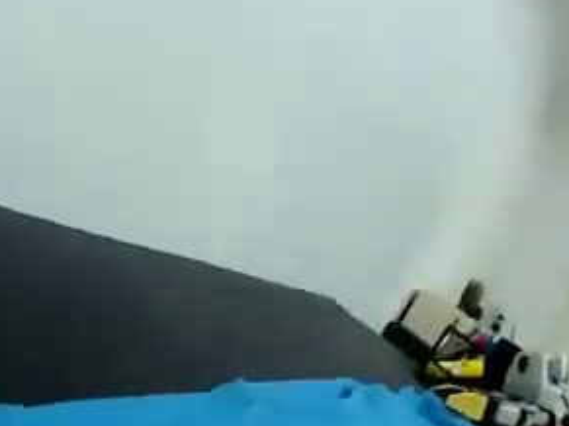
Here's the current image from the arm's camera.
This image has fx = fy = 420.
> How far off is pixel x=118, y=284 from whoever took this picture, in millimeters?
Somewhere near 313 mm.
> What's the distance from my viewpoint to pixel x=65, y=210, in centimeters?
Roughly 39.1 cm.
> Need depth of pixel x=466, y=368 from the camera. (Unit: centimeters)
Approximately 62.3 cm.
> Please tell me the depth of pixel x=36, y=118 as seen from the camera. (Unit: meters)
The depth is 0.333 m.
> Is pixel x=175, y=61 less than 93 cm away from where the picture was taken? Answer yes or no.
Yes.
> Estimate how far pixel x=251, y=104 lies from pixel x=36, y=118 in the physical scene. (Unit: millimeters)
Approximately 271 mm.
